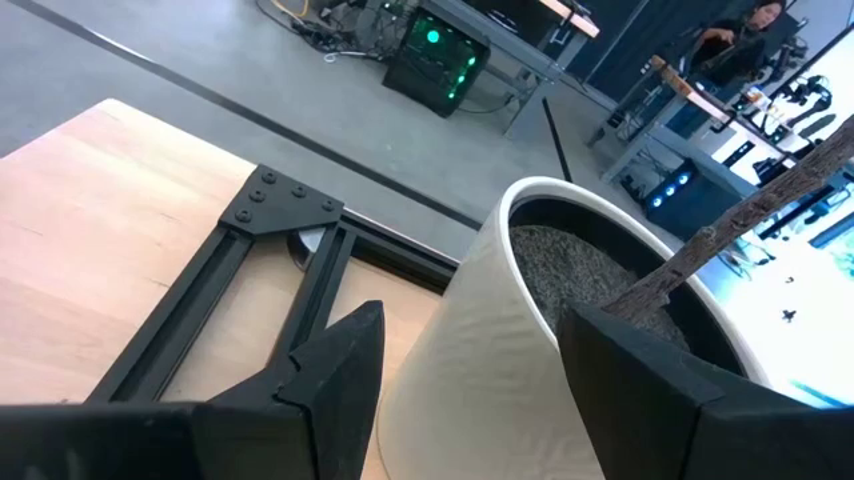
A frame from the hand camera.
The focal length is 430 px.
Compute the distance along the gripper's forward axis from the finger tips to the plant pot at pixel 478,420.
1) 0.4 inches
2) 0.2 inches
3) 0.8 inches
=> 3)
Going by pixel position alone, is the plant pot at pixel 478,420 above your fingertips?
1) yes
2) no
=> 2)
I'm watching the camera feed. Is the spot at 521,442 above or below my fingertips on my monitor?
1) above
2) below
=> 2)
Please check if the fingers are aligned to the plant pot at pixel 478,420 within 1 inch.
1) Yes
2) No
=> 2)
